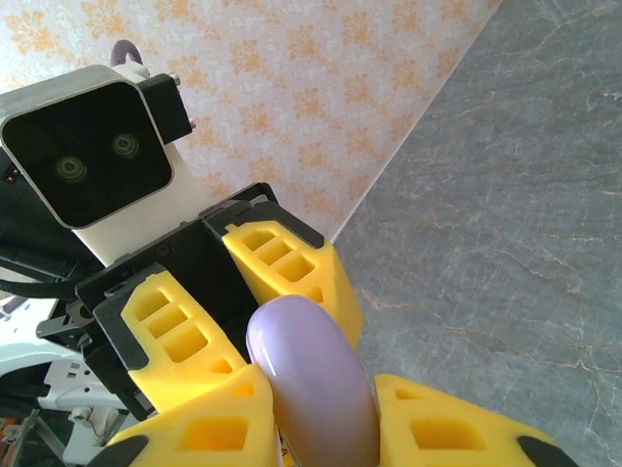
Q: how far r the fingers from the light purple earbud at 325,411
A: That's about 0.015 meters.
